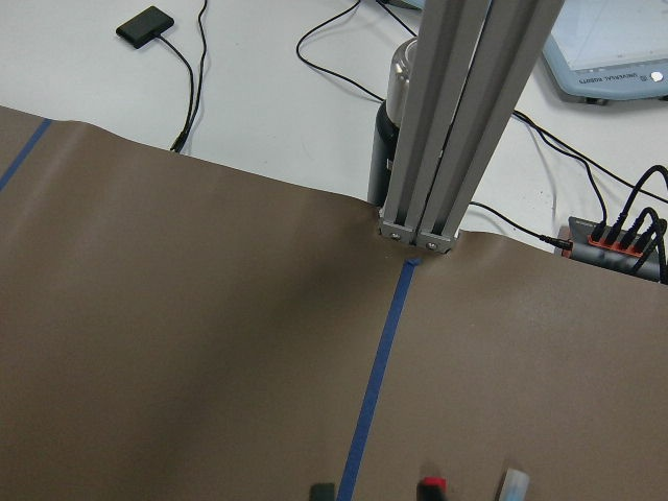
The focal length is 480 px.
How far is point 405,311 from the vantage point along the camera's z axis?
40.7 cm

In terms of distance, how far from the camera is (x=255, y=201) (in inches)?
17.97

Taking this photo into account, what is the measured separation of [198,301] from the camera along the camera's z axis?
0.412m

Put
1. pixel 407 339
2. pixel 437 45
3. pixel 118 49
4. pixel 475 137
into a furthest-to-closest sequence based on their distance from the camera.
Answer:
pixel 118 49 → pixel 407 339 → pixel 475 137 → pixel 437 45

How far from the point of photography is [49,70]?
674 millimetres

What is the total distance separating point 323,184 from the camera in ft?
1.926

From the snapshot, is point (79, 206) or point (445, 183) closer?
point (445, 183)

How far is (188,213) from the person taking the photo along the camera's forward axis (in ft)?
1.479

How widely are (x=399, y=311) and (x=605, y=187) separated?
354mm

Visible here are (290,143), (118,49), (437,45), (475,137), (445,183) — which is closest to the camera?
(437,45)

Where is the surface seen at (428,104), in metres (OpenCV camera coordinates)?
(0.060, -0.092, 0.309)

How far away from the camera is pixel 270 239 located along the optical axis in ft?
1.437

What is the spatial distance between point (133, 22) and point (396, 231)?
0.548 metres

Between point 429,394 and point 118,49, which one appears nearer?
point 429,394

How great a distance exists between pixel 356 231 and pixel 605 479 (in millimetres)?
272

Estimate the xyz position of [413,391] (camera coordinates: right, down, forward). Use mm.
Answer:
(62, 112, 377)

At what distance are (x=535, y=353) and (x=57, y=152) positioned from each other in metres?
0.485

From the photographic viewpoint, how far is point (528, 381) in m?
0.381

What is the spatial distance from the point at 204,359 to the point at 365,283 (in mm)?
148

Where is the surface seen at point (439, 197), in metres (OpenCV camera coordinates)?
(0.082, -0.040, 0.373)

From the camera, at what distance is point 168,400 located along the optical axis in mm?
375

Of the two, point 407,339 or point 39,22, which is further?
point 39,22

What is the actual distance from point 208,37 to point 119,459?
0.584m
